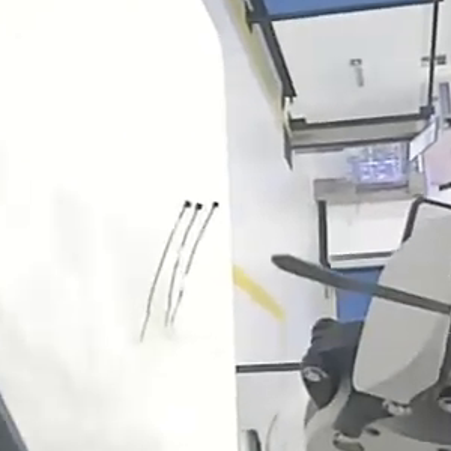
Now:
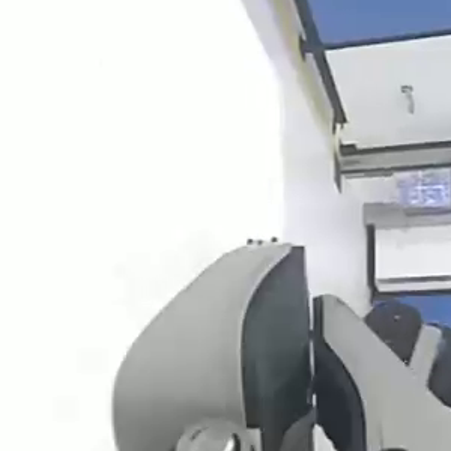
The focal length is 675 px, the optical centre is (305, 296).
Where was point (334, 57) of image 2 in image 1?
[281, 29]
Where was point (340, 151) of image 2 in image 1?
[290, 125]
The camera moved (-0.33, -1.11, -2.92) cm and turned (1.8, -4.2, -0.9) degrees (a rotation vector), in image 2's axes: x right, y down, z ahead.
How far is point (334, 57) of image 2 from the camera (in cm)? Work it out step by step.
Match in image 1: (281, 29)
Lens distortion: small
With the camera's turn undone = (281, 29) rotated by (-1.8, 4.2, 0.9) degrees = (334, 53)
Disparity in y = 53 - 57 = -4 px, too small to triangulate
Depth ≈ 358.8 cm
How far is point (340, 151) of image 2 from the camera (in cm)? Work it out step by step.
Match in image 1: (290, 125)
Lens distortion: small
With the camera's turn undone = (290, 125) rotated by (-1.8, 4.2, 0.9) degrees = (342, 147)
Disparity in y = 147 - 151 = -4 px, too small to triangulate
Depth ≈ 447.4 cm
